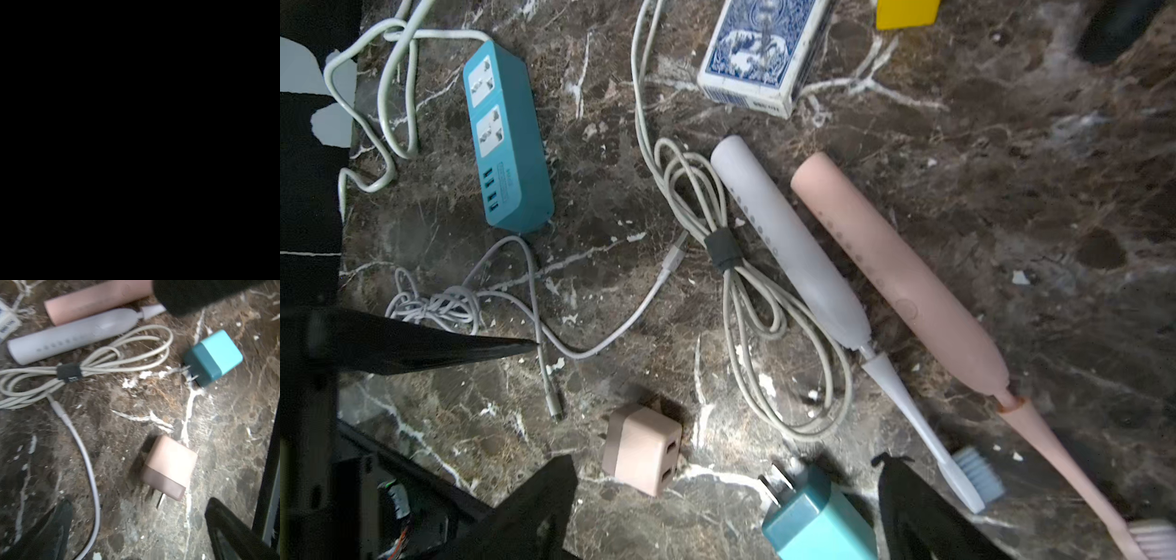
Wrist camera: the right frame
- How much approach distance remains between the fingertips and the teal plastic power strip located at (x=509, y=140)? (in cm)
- Estimated 22.7 centimetres.
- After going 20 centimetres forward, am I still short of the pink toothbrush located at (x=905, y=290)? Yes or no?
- No.
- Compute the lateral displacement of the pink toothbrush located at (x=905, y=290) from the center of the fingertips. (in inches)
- Around 3.4 inches right.
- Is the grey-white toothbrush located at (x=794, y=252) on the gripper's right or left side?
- Right, I think.
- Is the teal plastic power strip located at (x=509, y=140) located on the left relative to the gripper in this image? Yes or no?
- Yes.
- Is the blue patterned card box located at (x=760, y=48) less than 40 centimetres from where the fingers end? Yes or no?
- Yes.
